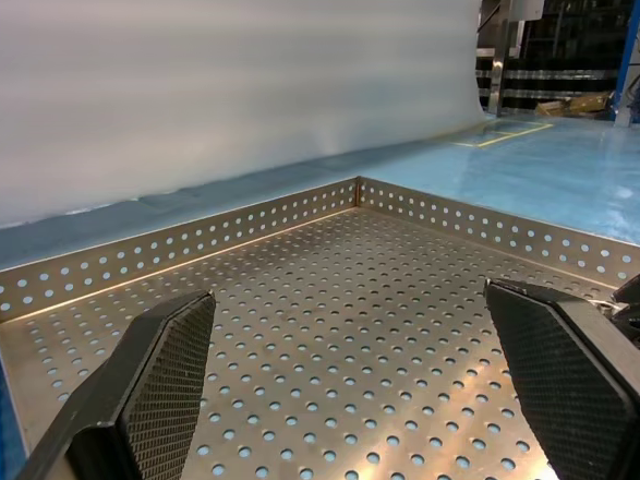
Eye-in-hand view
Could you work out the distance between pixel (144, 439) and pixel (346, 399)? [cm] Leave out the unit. 20.0
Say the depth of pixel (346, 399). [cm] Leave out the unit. 25.0
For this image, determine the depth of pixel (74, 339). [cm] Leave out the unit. 30.1
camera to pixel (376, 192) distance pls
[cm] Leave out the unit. 53.5
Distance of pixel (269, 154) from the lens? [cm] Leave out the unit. 70.6
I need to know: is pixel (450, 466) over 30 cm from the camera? no
